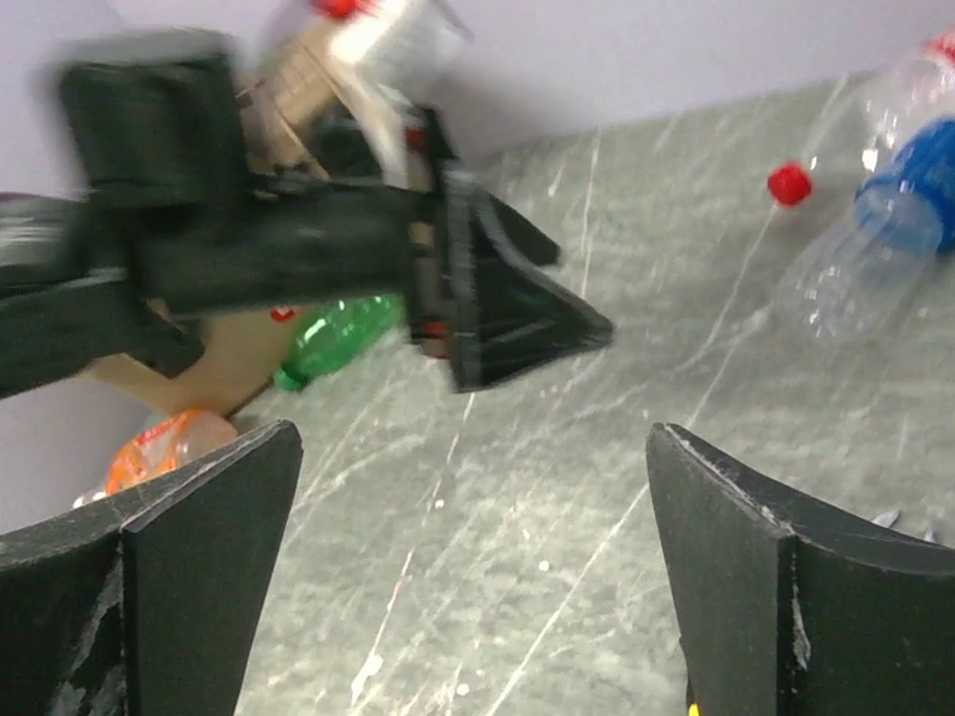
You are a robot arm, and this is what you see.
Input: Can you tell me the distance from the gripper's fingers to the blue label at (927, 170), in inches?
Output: Distance is 16.0in.
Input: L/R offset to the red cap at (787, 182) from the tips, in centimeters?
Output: 22.3cm to the right or so.
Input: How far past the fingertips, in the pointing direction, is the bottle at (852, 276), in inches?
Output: Around 10.1in to go.
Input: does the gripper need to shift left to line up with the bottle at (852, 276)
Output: nope
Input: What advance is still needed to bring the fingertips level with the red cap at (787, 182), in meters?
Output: The red cap at (787, 182) is 0.333m ahead.
